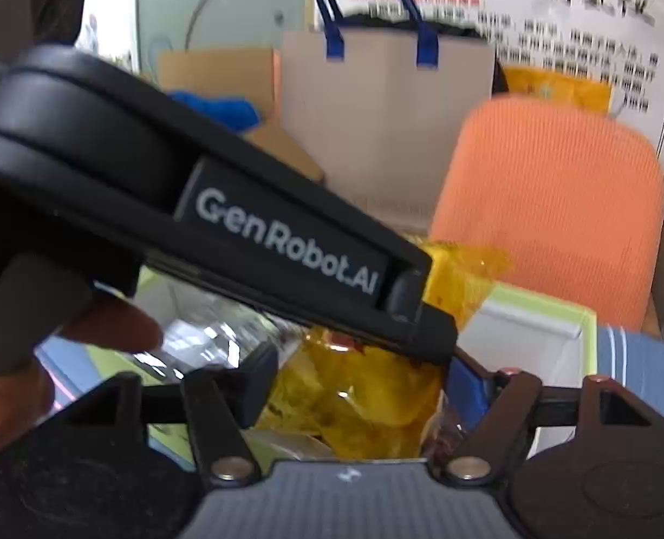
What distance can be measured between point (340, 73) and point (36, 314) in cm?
73.4

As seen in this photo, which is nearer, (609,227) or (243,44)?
(609,227)

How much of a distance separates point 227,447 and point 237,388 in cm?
3.8

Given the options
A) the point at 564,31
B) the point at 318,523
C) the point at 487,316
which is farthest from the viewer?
the point at 564,31

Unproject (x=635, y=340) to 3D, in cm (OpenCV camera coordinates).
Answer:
(28.6, 7.1, 30.0)

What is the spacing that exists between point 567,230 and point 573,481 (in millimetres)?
572

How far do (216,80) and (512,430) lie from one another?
89.1 cm

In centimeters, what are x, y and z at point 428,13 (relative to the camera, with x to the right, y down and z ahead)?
(21.6, -58.9, 77.4)

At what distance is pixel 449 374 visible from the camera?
12.0 cm

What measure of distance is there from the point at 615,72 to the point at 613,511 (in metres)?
0.92

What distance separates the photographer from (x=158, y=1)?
1.14m

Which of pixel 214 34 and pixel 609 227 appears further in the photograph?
pixel 214 34

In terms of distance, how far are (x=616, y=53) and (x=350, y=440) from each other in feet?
2.97

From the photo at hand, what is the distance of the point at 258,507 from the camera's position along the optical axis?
0.160 ft

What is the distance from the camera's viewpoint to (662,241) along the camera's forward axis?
73.4cm

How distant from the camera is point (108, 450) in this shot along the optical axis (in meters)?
0.06

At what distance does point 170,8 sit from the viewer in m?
1.13

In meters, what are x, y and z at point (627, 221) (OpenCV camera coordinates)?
(0.432, -0.067, 0.474)

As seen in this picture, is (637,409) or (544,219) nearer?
(637,409)

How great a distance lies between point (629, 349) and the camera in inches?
11.49

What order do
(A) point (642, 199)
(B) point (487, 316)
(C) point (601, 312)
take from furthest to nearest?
(C) point (601, 312)
(A) point (642, 199)
(B) point (487, 316)

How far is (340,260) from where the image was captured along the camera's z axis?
0.06 m

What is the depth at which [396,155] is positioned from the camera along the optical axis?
0.73 meters
